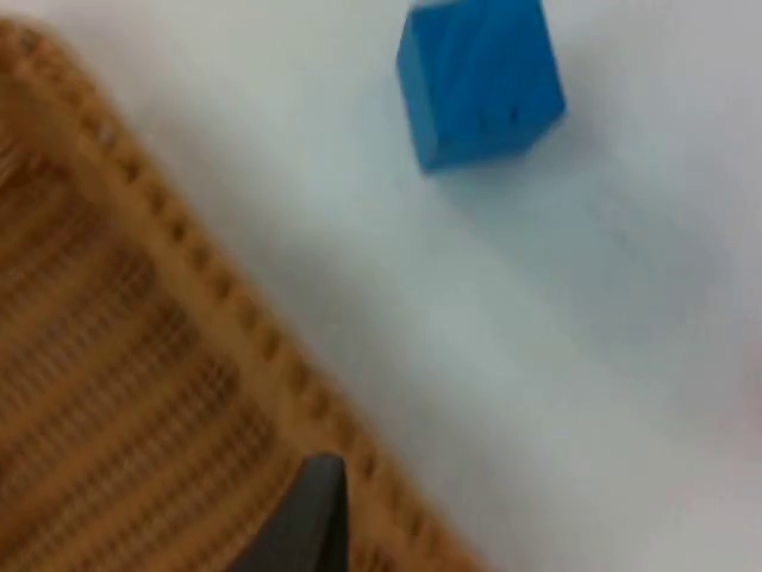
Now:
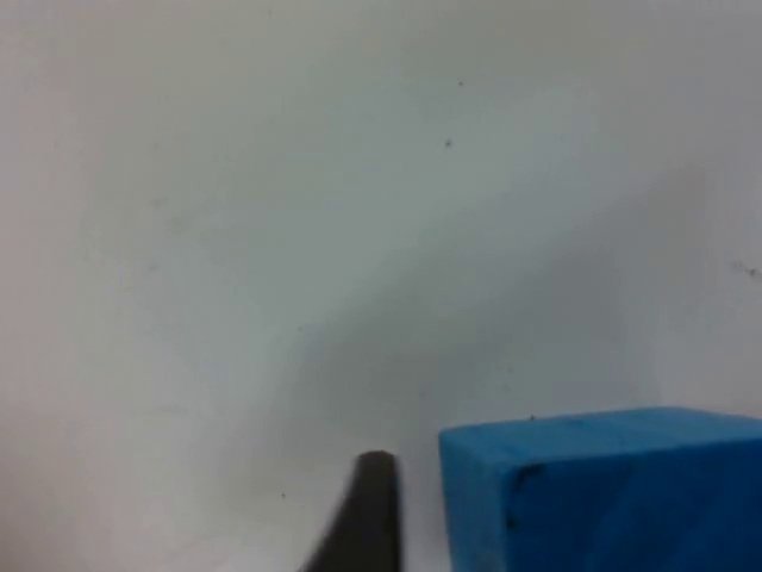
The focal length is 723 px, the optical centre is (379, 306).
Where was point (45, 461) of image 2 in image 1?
[209, 104]
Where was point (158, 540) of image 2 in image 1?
[265, 136]
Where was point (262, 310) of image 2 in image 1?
[296, 28]
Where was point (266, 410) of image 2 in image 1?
[305, 74]
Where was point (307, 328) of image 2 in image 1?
[319, 34]
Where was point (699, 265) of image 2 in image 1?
out of view
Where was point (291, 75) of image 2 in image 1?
out of view
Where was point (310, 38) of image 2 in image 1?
out of view
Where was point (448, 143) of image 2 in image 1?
out of view
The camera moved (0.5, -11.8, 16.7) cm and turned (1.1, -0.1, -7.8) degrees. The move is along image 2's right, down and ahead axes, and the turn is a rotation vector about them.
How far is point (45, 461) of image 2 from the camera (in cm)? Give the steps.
In image 1: (209, 104)
Lens distortion: small
With the camera's turn undone = (209, 104) rotated by (-1.1, 0.1, 7.8) degrees = (239, 98)
Parallax in y = 98 - 461 = -363 px
Pixels from centre = 98 - 306 = -208 px
Depth = (focal length × move down - pixels from centre × move ahead) / parallax = (723 × (-11.8) - (-208) × 16.7) / (-363) = (-8531.4 - (-3473.6)) / (-363) = -5057.8 / (-363) = 13.9 cm
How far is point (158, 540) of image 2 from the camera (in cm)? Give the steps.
In image 1: (265, 136)
Lens distortion: small
With the camera's turn undone = (265, 136) rotated by (-1.1, 0.1, 7.8) degrees = (290, 137)
Parallax in y = 137 - 540 = -403 px
Pixels from centre = 137 - 306 = -169 px
Depth = (focal length × move down - pixels from centre × move ahead) / parallax = (723 × (-11.8) - (-169) × 16.7) / (-403) = (-8531.4 - (-2822.3)) / (-403) = -5709.1 / (-403) = 14.2 cm
